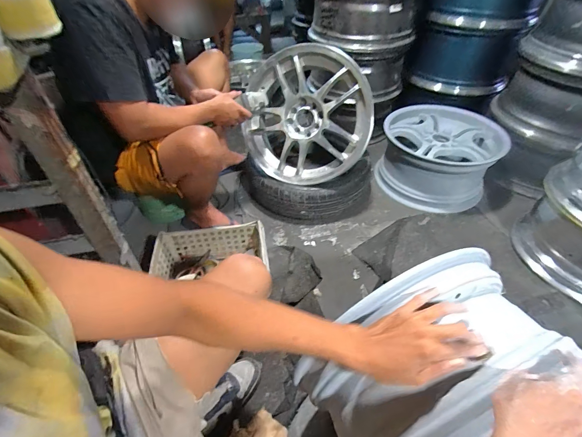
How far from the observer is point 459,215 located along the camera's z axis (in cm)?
115.5

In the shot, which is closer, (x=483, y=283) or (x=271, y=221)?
(x=483, y=283)

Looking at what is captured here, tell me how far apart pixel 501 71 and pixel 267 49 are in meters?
1.639

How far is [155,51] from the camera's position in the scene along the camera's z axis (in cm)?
88.4

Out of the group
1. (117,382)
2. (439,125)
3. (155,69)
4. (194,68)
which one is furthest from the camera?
(439,125)

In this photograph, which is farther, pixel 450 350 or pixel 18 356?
pixel 450 350

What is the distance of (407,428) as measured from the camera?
1.252 ft

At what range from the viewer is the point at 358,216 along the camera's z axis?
3.846 feet

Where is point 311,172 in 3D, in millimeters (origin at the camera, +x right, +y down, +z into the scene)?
(75, -171, 1099)

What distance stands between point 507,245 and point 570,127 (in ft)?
1.608

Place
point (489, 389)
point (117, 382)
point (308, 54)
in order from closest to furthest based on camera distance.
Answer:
1. point (489, 389)
2. point (117, 382)
3. point (308, 54)

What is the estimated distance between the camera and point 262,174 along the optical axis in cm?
117.0

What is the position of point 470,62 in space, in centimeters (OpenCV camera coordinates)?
(84.9, -73.6, 140.9)

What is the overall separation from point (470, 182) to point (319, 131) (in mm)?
589

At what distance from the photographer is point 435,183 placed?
3.721 ft

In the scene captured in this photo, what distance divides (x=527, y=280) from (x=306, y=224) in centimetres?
74.0

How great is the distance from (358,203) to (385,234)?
0.540 feet

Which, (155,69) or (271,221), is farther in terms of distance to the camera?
(271,221)

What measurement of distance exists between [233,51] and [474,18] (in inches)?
71.51

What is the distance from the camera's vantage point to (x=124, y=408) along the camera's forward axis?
1.378ft

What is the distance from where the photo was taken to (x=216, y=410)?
0.654 meters

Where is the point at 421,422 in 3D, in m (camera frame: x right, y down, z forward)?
(0.163, 0.254, 0.371)

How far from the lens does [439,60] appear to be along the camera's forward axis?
1.439 meters
